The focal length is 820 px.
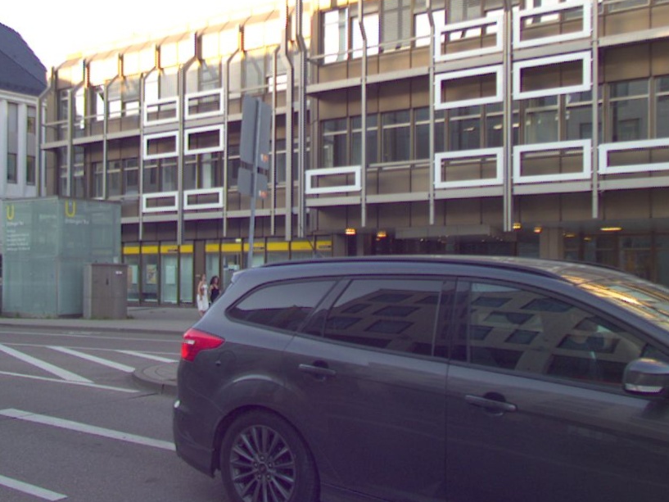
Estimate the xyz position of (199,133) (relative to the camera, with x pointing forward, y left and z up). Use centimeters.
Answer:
(3542, 595, 500)

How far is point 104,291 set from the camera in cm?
2705

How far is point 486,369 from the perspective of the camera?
380 cm

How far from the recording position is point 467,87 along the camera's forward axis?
2758 centimetres

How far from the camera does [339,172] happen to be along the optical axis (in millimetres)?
28681

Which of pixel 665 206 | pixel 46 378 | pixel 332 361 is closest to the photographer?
pixel 332 361

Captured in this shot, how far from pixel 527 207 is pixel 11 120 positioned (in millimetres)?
37303

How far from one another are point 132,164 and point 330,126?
44.1 ft

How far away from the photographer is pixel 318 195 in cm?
2924

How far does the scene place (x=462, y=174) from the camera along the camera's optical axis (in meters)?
27.5

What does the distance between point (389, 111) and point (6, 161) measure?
31505 mm

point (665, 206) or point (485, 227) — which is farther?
point (485, 227)

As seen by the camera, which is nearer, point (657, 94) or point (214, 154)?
point (657, 94)

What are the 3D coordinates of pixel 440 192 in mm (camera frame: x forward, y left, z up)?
(26876, -3304, 1799)

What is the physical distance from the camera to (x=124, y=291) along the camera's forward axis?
90.9 ft

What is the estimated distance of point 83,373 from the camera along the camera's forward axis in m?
10.8

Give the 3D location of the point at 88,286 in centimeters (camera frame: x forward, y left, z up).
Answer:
(2661, 825, -115)

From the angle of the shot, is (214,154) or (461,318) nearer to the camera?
(461,318)

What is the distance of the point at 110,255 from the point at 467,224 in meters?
12.4

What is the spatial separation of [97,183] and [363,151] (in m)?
15.4

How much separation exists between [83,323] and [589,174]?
51.1ft

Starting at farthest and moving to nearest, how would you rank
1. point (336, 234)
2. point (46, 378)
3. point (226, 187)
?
1. point (226, 187)
2. point (336, 234)
3. point (46, 378)

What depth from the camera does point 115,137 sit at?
3806 centimetres
